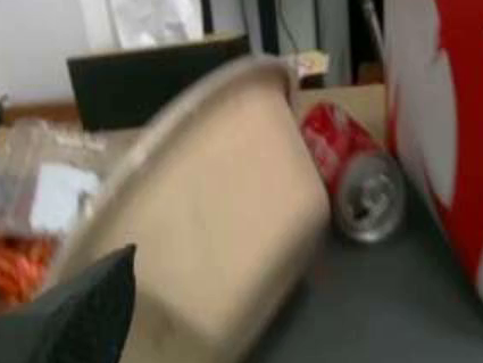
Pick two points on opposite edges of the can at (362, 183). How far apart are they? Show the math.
Real size: about 12.7 cm
Opposite edges: (333, 104), (383, 239)
Apparent size = sqrt((383 - 333)^2 + (239 - 104)^2) = 144 px
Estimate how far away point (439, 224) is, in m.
0.393
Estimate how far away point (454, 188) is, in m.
0.349
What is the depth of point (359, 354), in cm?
32.0
